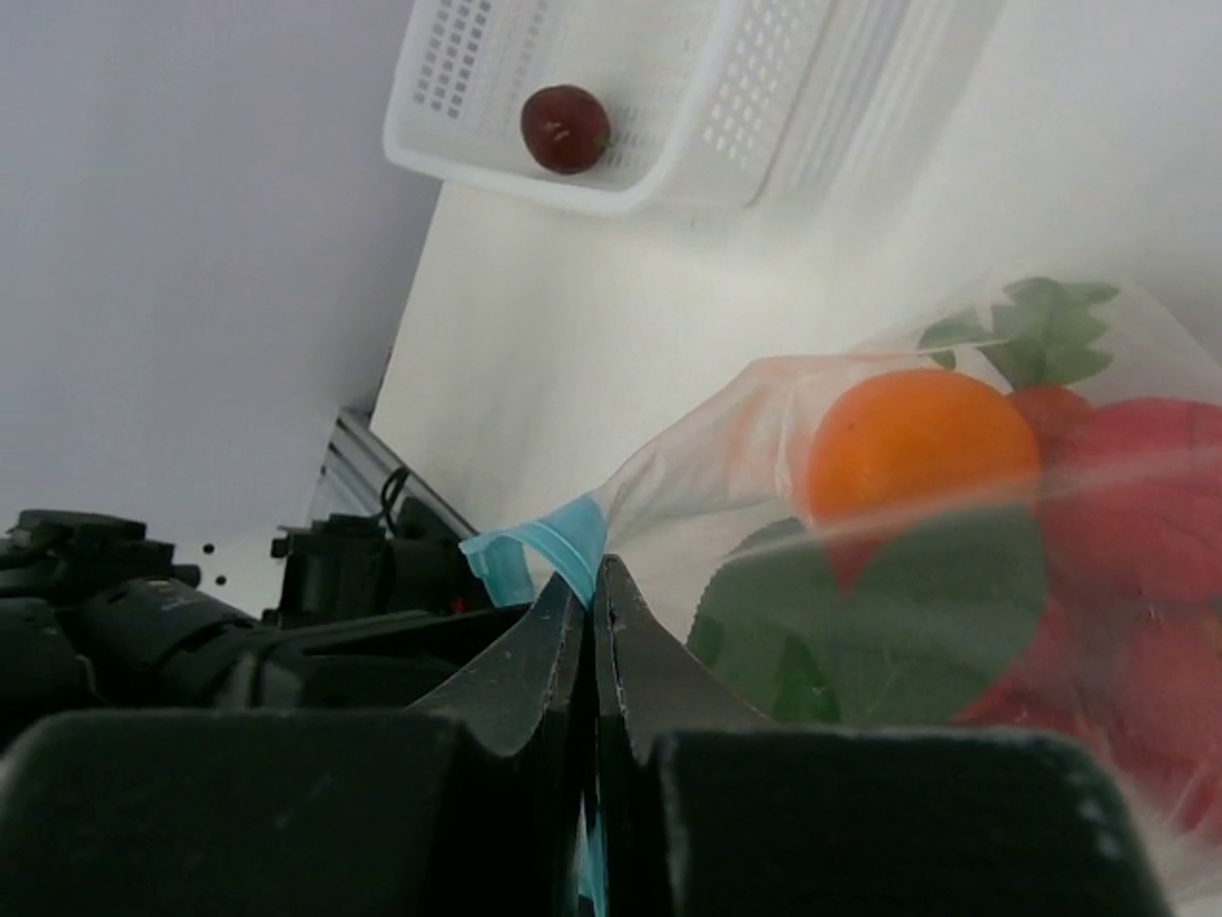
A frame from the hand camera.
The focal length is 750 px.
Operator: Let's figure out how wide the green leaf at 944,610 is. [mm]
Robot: 52 millimetres
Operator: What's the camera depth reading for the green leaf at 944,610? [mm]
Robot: 223 millimetres
